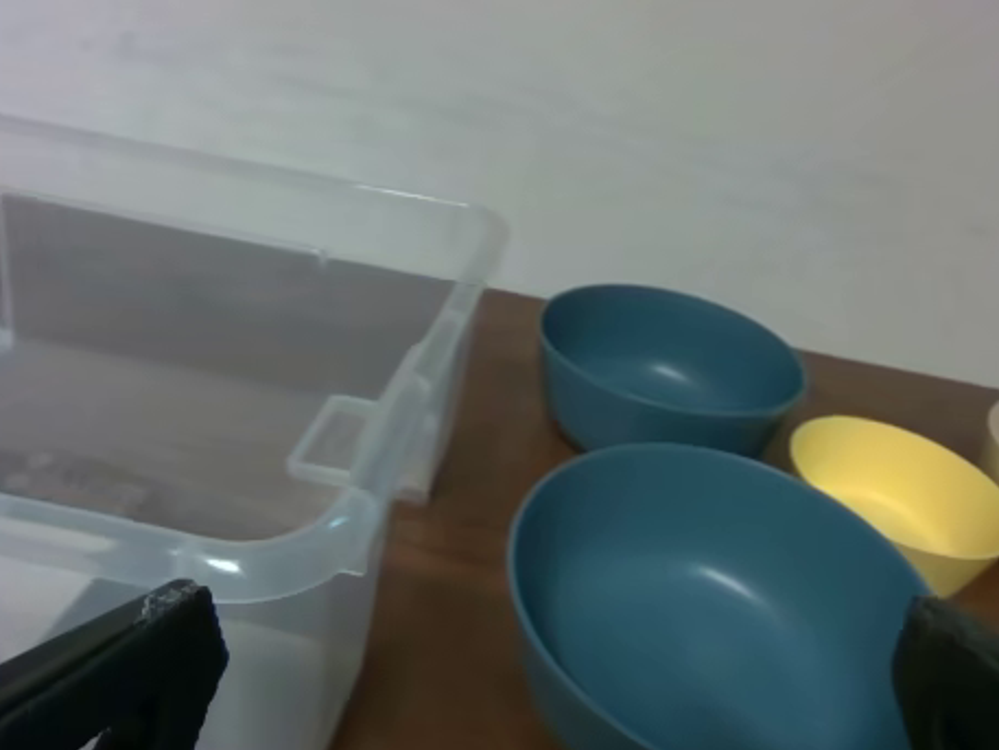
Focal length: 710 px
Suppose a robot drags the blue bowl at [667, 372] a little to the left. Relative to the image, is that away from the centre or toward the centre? toward the centre
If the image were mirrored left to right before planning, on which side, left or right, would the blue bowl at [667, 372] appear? left
